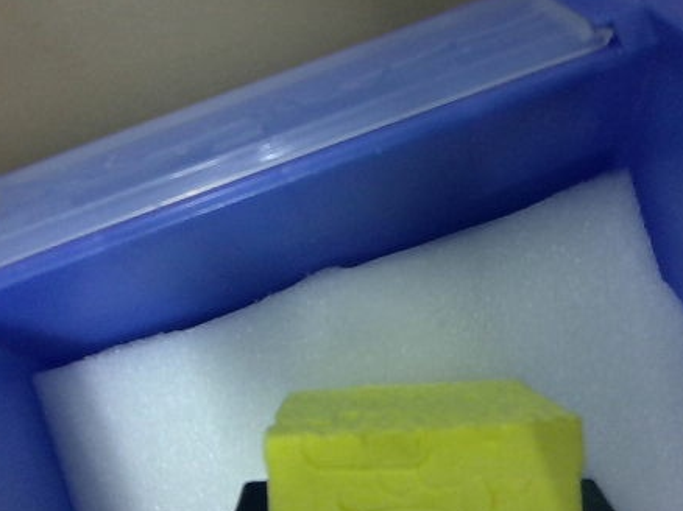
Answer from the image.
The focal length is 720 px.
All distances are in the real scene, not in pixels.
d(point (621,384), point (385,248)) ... 7.0 centimetres.
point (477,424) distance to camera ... 12.7 centimetres.
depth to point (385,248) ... 19.3 centimetres.
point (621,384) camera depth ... 18.3 centimetres.
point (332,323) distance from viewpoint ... 19.0 centimetres.
